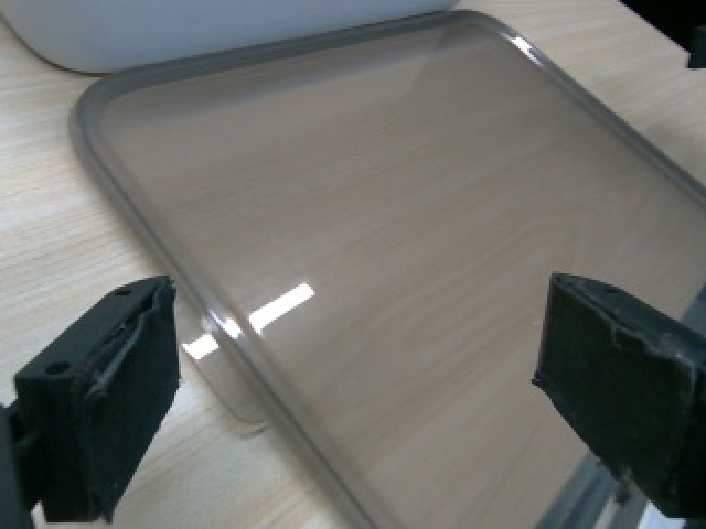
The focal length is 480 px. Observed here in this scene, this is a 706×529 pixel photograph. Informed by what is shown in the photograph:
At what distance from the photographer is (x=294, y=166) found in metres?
0.201

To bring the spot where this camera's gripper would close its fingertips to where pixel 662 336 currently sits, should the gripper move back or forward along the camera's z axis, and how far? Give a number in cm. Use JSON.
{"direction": "back", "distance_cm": 4.2}

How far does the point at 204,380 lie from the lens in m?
0.137

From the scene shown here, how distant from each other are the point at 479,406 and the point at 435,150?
13.2 cm

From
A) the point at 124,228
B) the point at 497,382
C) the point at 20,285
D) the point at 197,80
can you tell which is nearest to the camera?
the point at 20,285

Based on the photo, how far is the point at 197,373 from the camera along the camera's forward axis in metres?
0.137

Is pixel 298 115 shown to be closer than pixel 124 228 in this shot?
No

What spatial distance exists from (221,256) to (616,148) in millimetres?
284

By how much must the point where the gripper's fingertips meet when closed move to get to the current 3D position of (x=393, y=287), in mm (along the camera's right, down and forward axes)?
(13, 1, 71)

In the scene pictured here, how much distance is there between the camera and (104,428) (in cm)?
6.6

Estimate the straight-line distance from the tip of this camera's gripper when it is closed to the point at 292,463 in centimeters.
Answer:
5.6

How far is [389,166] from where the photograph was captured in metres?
0.225

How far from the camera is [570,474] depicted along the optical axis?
0.551ft

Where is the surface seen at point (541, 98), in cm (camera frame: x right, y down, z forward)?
(12.6, -11.2, 32.9)

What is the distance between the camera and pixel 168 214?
163 millimetres

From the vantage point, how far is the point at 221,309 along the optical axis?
0.152 metres

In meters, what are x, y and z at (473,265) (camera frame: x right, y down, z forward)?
(0.051, 0.000, 0.209)

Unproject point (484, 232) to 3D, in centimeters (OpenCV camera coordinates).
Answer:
(6.0, -1.5, 22.4)

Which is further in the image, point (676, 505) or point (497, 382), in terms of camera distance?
point (497, 382)

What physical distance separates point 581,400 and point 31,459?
85 millimetres

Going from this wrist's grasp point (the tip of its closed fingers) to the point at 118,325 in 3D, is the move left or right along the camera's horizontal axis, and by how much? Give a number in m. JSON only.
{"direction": "left", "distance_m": 0.039}

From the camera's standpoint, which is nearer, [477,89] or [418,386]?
[418,386]

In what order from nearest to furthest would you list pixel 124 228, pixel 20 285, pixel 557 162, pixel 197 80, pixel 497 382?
pixel 20 285 → pixel 124 228 → pixel 497 382 → pixel 197 80 → pixel 557 162

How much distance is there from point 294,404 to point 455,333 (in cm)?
7.1

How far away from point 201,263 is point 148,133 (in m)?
0.061

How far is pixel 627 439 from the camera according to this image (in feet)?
0.245

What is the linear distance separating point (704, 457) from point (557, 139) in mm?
269
